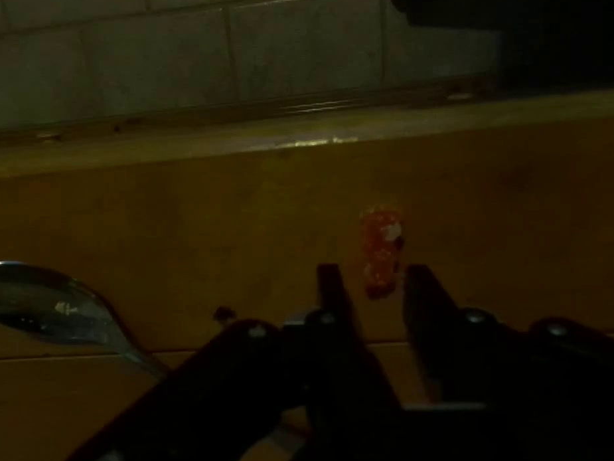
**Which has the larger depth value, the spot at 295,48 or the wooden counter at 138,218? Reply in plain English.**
When the spot at 295,48 and the wooden counter at 138,218 are compared by camera distance, the farther is the spot at 295,48.

